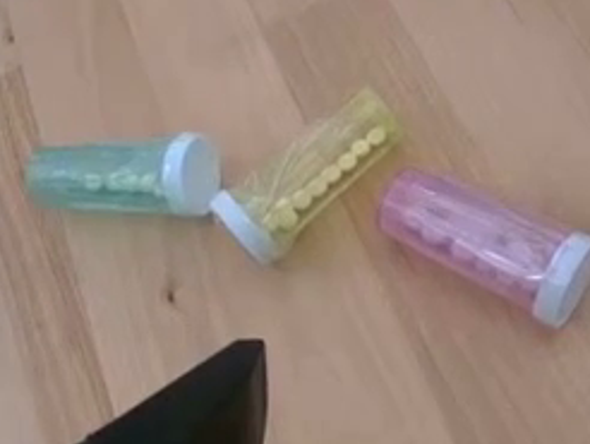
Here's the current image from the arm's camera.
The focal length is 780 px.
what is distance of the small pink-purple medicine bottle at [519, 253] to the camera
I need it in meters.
Looks like 0.217 meters.

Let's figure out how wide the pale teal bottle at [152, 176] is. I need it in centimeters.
I'd say 2.3 centimeters.

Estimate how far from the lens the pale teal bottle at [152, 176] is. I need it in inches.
The depth is 9.8 inches.

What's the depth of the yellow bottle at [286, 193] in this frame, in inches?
Close to 9.7 inches.

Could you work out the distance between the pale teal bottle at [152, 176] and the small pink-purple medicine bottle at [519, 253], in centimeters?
Straight line: 11.9 centimeters.

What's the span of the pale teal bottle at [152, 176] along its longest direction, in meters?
Maybe 0.067 meters.

